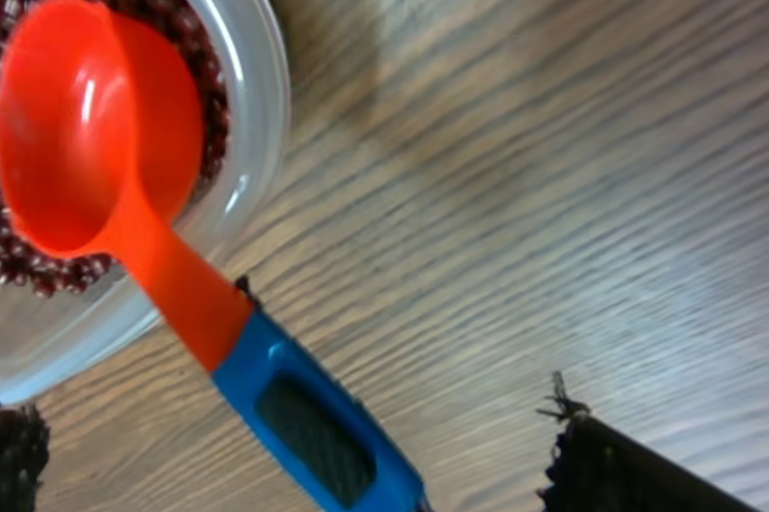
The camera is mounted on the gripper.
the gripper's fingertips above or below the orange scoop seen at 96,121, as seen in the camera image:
below
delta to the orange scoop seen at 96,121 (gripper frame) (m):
left by 0.06, up by 0.03, forward by 0.09
